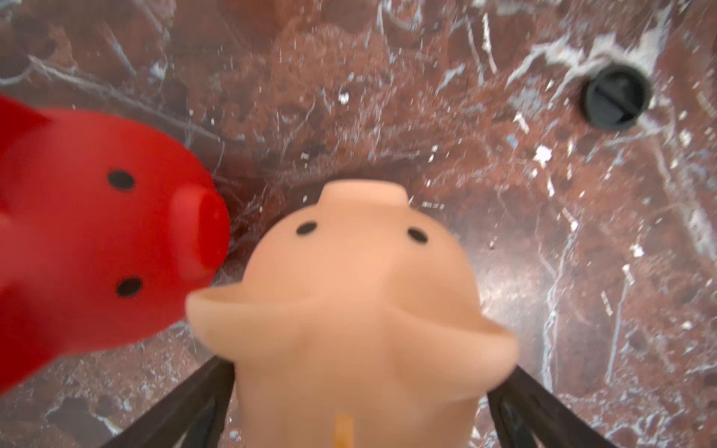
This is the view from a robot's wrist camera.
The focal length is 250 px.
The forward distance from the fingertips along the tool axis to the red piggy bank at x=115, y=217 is 0.7in.
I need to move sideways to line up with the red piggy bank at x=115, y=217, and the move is 3.3in left.
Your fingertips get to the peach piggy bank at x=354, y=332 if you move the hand 0.0in left, 1.3in up and 0.6in back.
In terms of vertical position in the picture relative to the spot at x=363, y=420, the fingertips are further up.
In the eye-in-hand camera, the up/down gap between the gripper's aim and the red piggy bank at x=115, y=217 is 2.0in up.
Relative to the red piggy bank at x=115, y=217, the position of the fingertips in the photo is lower.
